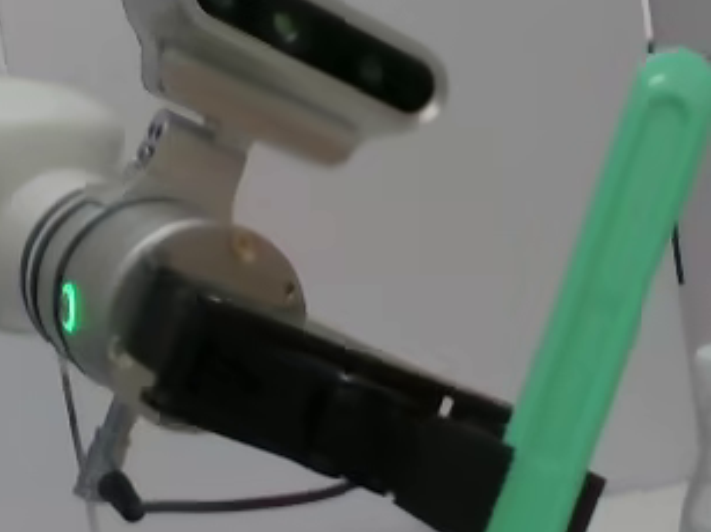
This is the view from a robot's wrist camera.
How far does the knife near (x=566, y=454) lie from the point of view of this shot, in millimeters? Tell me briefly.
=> The camera is separated from the knife near (x=566, y=454) by 338 millimeters.
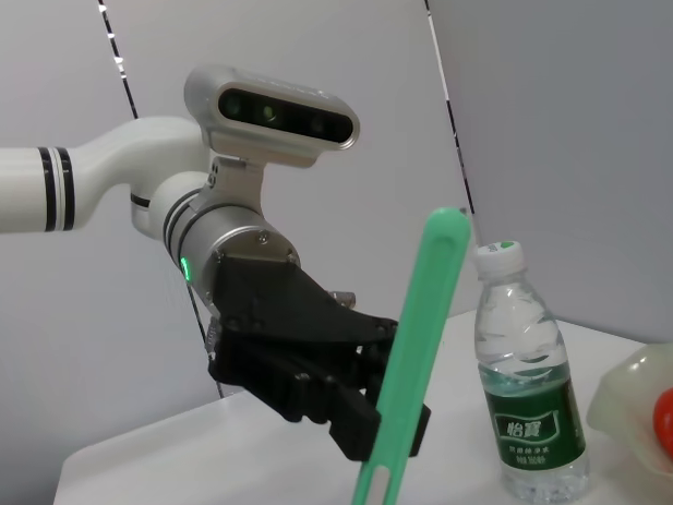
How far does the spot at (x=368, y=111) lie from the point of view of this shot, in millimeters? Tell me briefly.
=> The camera is separated from the spot at (x=368, y=111) by 873 millimeters.
